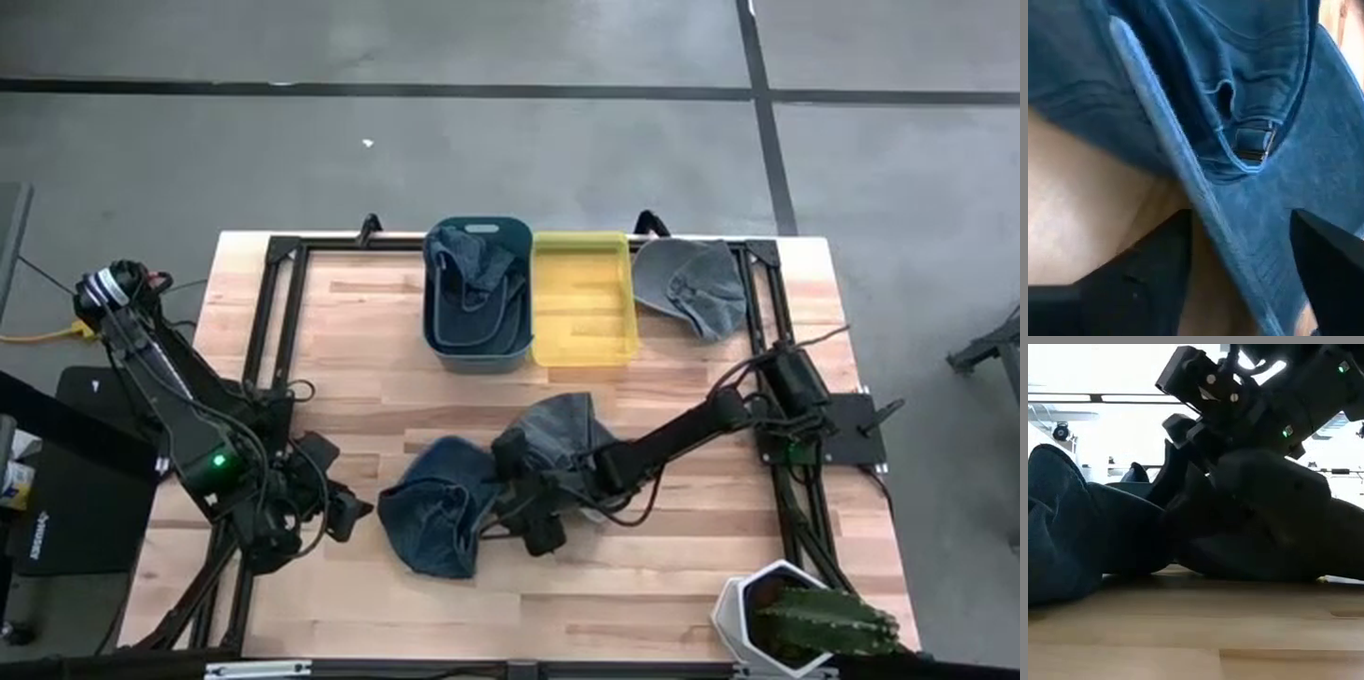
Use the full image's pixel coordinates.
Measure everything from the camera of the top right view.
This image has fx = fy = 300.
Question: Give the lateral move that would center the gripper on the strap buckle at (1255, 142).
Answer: 0.9 cm to the right

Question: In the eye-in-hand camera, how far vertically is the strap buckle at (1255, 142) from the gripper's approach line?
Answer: 1.4 cm up

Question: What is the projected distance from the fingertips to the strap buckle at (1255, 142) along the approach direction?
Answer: 5.5 cm

